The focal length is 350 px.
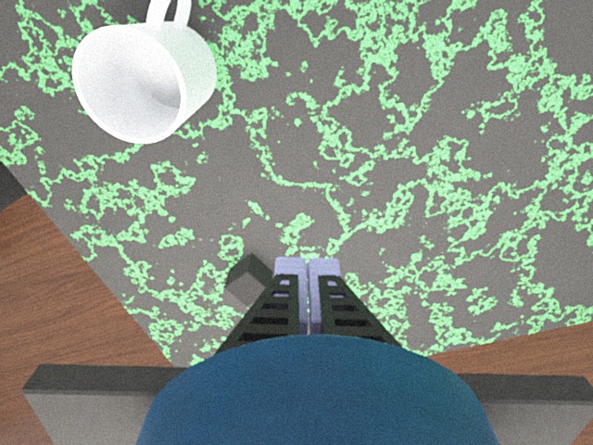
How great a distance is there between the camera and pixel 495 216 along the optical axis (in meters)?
0.408

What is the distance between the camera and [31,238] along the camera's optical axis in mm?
1391

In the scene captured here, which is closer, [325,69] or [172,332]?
[325,69]

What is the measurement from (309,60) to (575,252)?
393 millimetres

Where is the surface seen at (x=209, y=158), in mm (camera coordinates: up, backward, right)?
(69, -380, -93)

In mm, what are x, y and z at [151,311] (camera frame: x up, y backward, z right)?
(-125, -500, -206)

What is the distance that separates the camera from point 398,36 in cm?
31.6

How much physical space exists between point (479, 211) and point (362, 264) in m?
0.149

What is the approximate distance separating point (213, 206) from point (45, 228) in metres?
1.293

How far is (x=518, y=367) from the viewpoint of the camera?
1.716 meters

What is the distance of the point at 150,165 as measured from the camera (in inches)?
15.19

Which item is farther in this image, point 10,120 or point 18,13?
point 10,120

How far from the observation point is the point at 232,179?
39.2cm

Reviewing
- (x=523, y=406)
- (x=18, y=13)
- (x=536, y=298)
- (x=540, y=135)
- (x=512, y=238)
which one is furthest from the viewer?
(x=536, y=298)

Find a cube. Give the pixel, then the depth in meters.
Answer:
(248, 279), 0.414 meters

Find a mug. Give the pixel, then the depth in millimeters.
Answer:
(144,76), 335 millimeters

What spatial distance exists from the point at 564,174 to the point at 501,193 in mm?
64

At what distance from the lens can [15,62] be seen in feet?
1.099

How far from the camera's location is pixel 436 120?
35.4 centimetres
